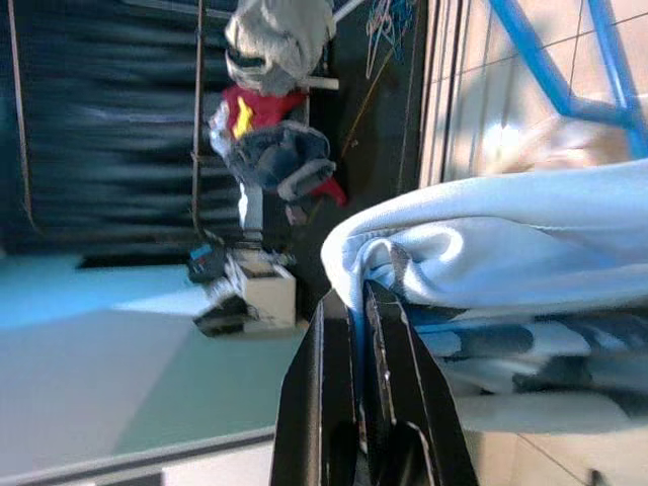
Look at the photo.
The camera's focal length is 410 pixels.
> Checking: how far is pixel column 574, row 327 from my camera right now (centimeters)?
roughly 11.0 centimeters
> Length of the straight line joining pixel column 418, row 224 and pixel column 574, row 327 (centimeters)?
roughly 5.2 centimeters
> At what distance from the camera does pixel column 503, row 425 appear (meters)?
roughly 0.122 meters
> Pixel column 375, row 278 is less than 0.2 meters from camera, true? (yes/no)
yes
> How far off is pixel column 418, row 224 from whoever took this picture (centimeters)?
roughly 10.3 centimeters
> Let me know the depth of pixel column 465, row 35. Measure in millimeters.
roughly 1205 millimeters
